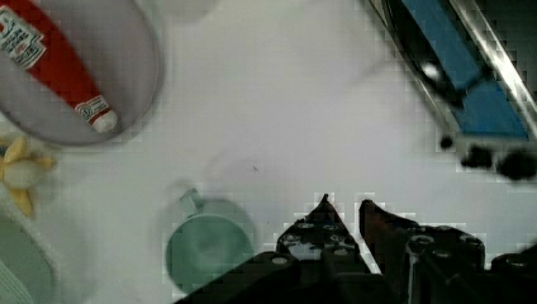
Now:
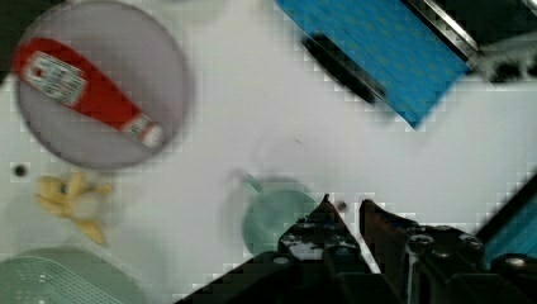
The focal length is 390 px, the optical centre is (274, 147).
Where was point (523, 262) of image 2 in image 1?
on the gripper
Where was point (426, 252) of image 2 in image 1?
on the gripper
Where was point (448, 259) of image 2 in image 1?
on the gripper
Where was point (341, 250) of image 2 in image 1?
on the gripper
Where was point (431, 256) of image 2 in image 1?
on the gripper
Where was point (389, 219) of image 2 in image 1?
on the gripper
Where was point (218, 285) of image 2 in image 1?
on the gripper
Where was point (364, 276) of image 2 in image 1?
on the gripper
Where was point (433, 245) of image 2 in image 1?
on the gripper
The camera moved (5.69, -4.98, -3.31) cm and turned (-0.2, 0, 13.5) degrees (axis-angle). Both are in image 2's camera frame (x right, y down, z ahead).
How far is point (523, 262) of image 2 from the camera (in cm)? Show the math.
Same point in image 1: it moves with the camera, so can't triangulate
Depth ≈ 10.4 cm
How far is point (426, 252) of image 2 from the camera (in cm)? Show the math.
Same point in image 1: it moves with the camera, so can't triangulate
Depth ≈ 11.4 cm
